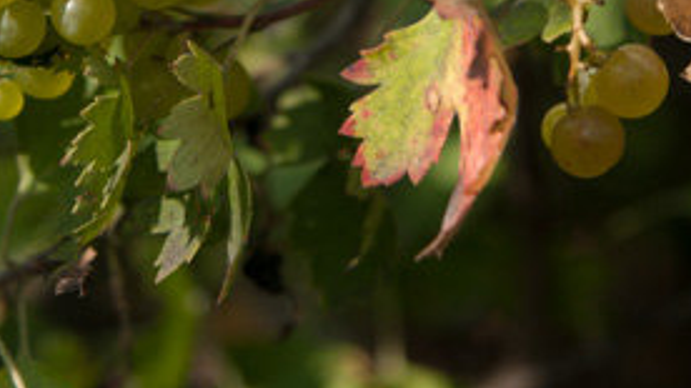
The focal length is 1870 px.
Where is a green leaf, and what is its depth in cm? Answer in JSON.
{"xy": [101, 161], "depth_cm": 33.0}
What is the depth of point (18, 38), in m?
0.33
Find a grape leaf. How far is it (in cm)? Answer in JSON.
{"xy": [434, 98], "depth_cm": 31.0}
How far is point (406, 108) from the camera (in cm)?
31.4
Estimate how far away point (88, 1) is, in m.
0.32
